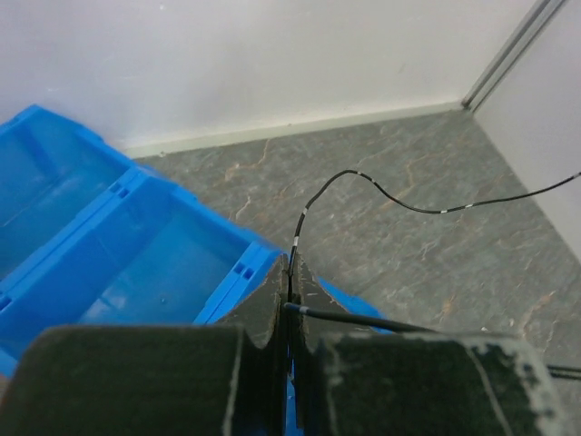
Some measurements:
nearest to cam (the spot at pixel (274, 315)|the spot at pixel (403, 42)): the spot at pixel (274, 315)
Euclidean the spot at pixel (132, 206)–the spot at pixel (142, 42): 7.6 inches
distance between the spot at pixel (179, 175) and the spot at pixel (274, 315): 18.2 inches
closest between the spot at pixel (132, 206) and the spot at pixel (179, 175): the spot at pixel (132, 206)
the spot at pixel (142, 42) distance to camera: 16.0 inches
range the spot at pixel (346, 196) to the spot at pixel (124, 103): 13.1 inches
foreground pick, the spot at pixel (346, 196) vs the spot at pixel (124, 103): the spot at pixel (124, 103)
